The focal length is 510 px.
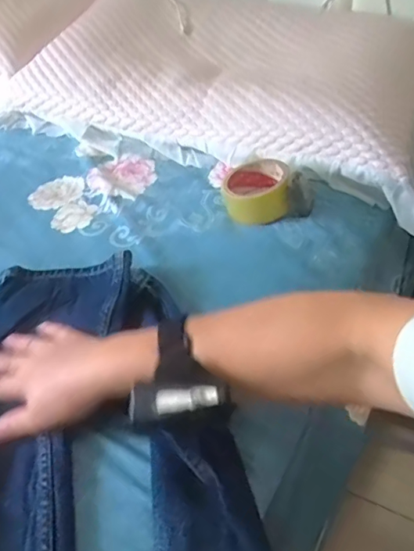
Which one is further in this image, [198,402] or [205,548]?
[205,548]

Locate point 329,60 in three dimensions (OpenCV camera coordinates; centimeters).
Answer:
(17.9, -31.4, 72.9)

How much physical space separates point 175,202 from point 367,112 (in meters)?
0.289

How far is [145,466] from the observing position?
44.9cm

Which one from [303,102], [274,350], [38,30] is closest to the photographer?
[274,350]

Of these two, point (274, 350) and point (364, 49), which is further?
point (364, 49)

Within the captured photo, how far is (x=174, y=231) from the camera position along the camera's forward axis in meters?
0.673

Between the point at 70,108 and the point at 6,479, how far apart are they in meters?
0.627

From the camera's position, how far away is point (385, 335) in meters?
0.322

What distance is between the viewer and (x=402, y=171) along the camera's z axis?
2.114ft

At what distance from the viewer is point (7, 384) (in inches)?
19.21

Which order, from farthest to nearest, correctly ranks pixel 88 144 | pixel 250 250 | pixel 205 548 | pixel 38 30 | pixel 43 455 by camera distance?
1. pixel 38 30
2. pixel 88 144
3. pixel 250 250
4. pixel 43 455
5. pixel 205 548

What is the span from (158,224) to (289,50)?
0.382 m

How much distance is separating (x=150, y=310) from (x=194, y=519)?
0.701 feet

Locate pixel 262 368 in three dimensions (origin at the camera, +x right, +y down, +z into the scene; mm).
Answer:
(39, 65, 361)

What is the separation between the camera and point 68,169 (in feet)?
2.632

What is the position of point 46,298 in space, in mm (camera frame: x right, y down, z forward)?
(-186, 27, 598)

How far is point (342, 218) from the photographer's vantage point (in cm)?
66.8

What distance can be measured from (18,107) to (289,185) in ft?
1.815

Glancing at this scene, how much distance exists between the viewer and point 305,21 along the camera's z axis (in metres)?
0.871

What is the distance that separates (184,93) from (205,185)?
0.558 ft

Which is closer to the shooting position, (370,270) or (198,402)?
(198,402)

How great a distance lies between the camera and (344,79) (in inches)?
27.11
